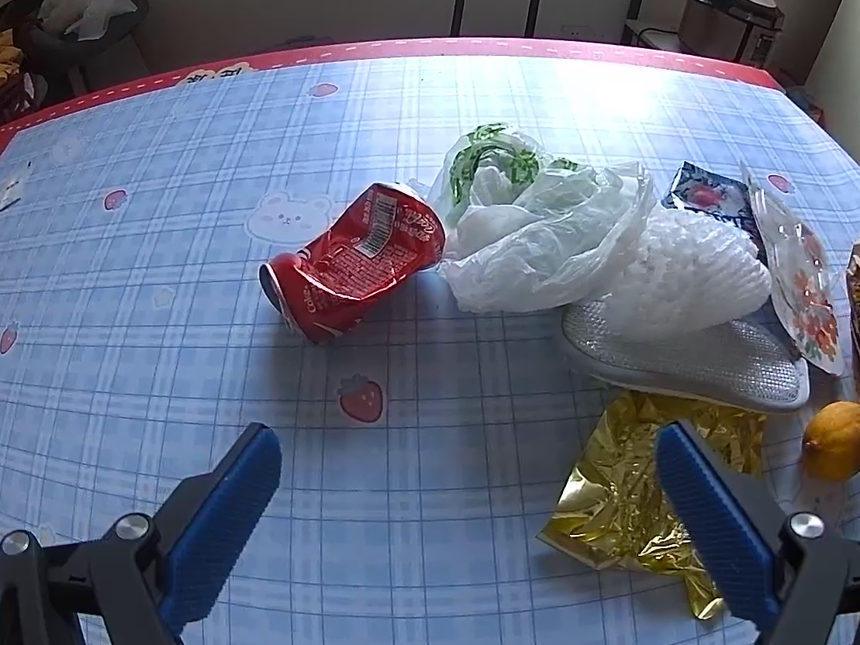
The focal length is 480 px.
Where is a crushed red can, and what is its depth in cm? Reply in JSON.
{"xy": [355, 260], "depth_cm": 26.5}
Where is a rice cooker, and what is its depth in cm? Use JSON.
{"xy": [735, 12], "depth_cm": 90.4}
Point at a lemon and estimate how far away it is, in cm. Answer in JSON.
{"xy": [842, 438], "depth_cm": 20.1}
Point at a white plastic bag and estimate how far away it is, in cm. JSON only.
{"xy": [540, 234], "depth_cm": 21.5}
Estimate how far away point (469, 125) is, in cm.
39.0
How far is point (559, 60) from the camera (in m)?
0.47
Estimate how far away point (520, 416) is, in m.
0.25
